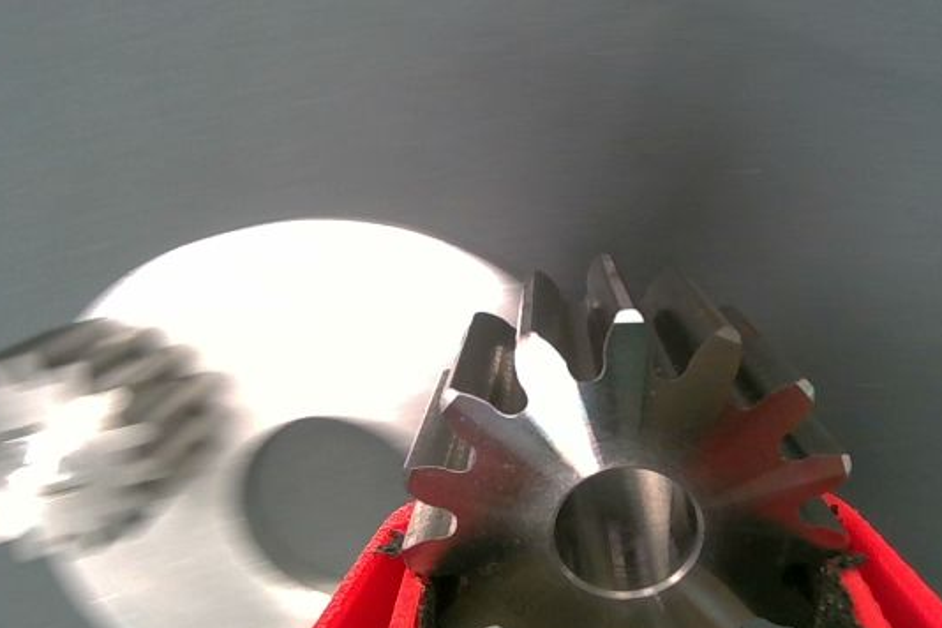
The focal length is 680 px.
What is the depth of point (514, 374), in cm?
7.8
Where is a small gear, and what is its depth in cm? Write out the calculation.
Location: (618, 496)
Edges: (457, 360), (753, 614)
Apparent size = √((753 - 457)² + (614 - 360)²) = 390 px
Actual size ≈ 4.4 cm
Distance = focal length · actual size / apparent size = 680 · 4.4 / 390 = 7.7 cm
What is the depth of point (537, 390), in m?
0.07
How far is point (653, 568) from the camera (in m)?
0.08
